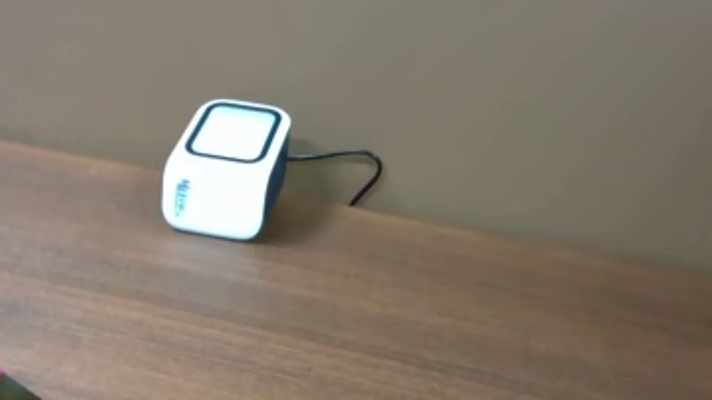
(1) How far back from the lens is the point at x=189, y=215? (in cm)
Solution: It's roughly 55.2 cm from the lens.
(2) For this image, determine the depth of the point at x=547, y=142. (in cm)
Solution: Maybe 60.3 cm.
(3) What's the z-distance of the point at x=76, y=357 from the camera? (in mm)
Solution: Roughly 394 mm from the viewpoint.
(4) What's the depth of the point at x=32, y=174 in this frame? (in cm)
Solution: Its depth is about 63.8 cm.
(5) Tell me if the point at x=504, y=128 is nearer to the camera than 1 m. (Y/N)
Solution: Y
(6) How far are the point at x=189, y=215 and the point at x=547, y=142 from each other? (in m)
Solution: Estimated: 0.332 m.
